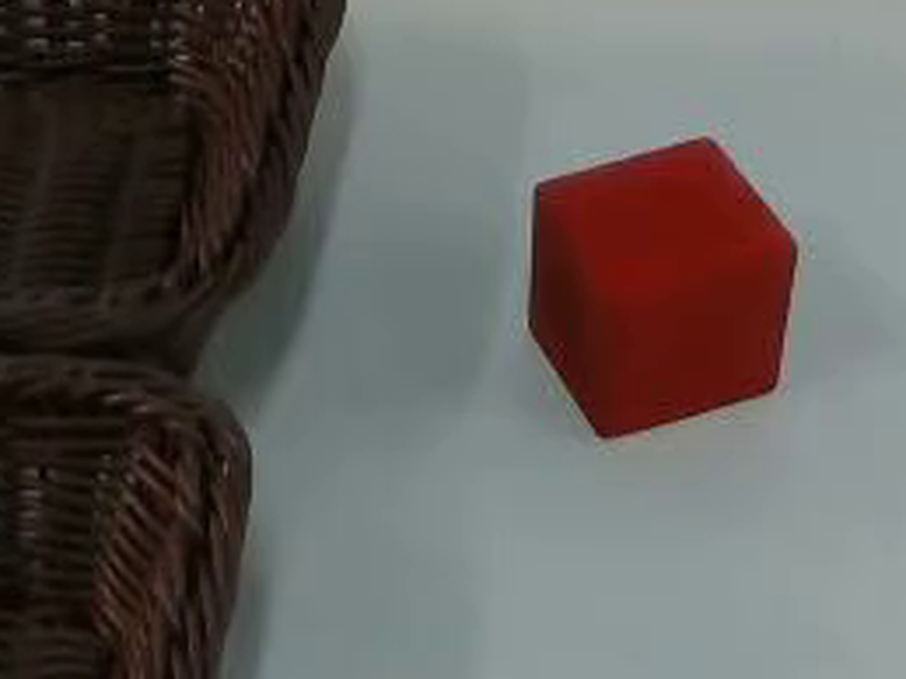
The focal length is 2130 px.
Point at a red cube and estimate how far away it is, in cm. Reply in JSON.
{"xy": [659, 281], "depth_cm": 51.0}
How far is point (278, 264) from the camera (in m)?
0.596
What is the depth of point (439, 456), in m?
0.541
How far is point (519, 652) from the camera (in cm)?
49.7
